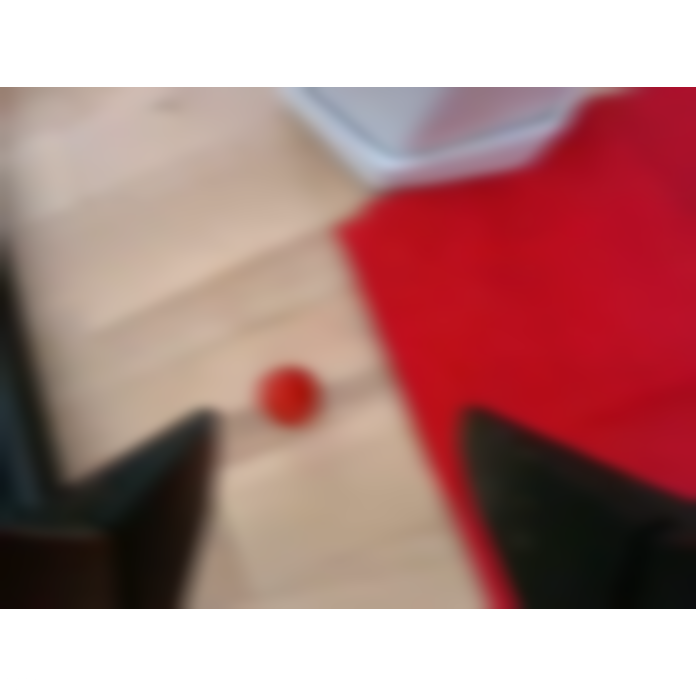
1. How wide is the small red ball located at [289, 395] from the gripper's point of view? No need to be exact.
2 cm
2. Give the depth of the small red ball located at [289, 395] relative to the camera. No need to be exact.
17 cm
